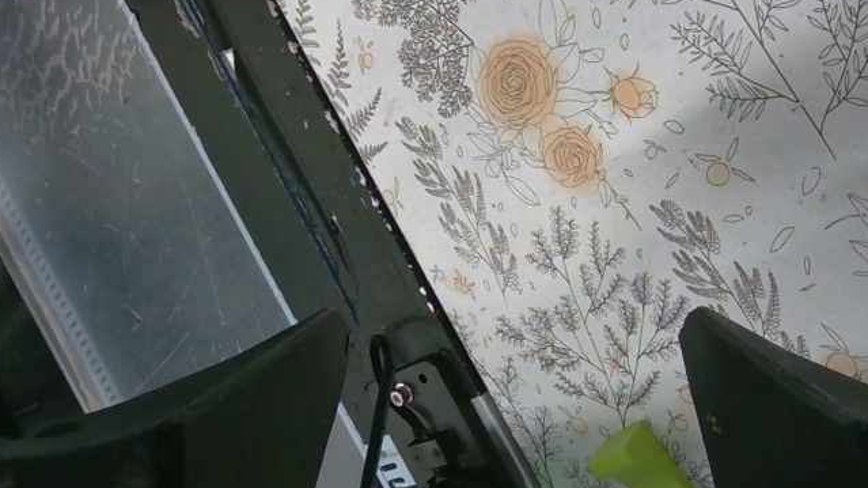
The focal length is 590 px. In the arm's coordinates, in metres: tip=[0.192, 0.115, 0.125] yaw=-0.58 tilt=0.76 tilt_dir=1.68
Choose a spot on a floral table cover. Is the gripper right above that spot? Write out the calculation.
Floral table cover: pixel (678, 112)
Spot straight below the gripper: (665, 214)
Error right in the picture ~ 0.003 m
Error up in the picture ~ 0.043 m
Picture right, in the arm's axes = (cos(yaw), sin(yaw)) = (cos(-0.58), sin(-0.58)) = (0.836, -0.548)
Picture up, in the arm's axes = (-sin(yaw), cos(yaw)) = (0.548, 0.836)
Move = error right * picture right + error up * picture up = 0.003 * (0.836, -0.548) + 0.043 * (0.548, 0.836) = (0.026, 0.034) m
Target = tip + move = (0.192, 0.115) + (0.026, 0.034) = (0.218, 0.149) m
Distance to move = sqrt(0.026**2 + 0.034**2) = 0.043 m
Lined up (within 0.02 m)? 0.043 >= 0.02, so no
